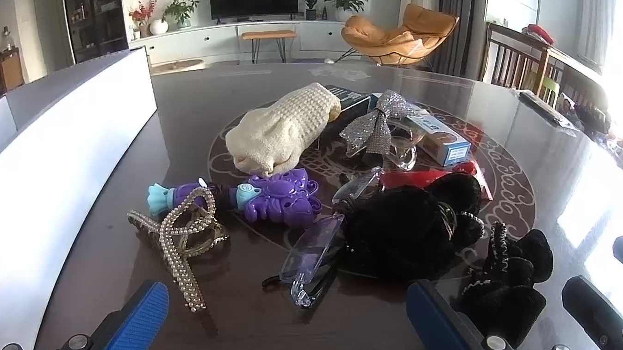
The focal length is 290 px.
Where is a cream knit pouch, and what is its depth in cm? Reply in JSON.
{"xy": [283, 129], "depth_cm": 21.5}
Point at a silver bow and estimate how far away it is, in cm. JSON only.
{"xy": [378, 125], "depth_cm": 22.2}
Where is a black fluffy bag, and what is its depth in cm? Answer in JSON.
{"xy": [403, 231], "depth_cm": 14.6}
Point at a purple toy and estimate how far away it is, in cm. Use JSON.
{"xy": [278, 199], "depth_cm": 19.0}
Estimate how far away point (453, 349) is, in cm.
6.3
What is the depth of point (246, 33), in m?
2.23
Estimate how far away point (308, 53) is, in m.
2.43
